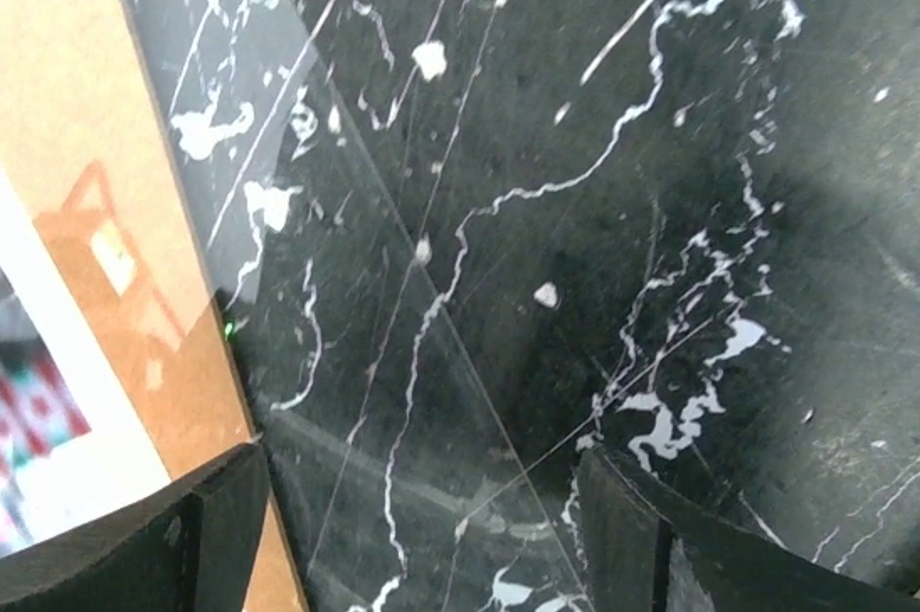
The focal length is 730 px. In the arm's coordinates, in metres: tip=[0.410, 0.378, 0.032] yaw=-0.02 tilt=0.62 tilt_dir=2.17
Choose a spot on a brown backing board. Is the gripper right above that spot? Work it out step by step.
Brown backing board: pixel (27, 22)
Spot straight below the gripper: (445, 431)
Error right in the picture ~ -0.095 m
Error up in the picture ~ 0.084 m
Picture right, in the arm's axes = (cos(yaw), sin(yaw)) = (cos(-0.02), sin(-0.02)) = (1.000, -0.020)
Picture up, in the arm's axes = (-sin(yaw), cos(yaw)) = (0.020, 1.000)
Move = error right * picture right + error up * picture up = -0.095 * (1.000, -0.020) + 0.084 * (0.020, 1.000) = (-0.093, 0.086) m
Target = tip + move = (0.410, 0.378) + (-0.093, 0.086) = (0.317, 0.464) m
Distance to move = sqrt((-0.093)**2 + 0.086**2) = 0.127 m
Lined up (within 0.02 m)? 0.127 >= 0.02, so no
